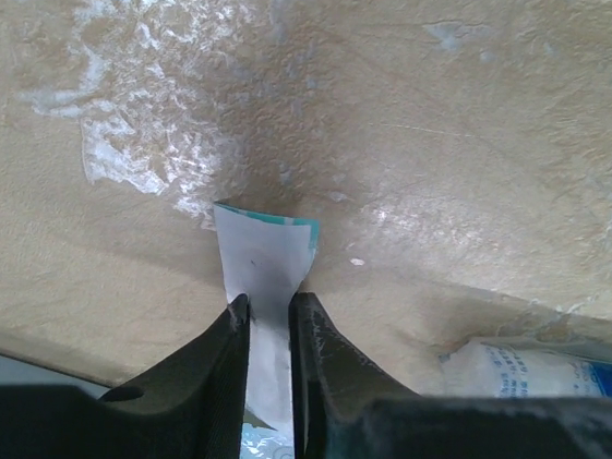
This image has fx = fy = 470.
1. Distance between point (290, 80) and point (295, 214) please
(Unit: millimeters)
39 mm
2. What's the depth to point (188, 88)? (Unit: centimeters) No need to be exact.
12 cm
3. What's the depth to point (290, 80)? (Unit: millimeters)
119 mm
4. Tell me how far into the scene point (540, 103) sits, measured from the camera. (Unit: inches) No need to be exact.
5 in
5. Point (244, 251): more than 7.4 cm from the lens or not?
Yes
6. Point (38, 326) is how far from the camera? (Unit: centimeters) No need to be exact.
16 cm
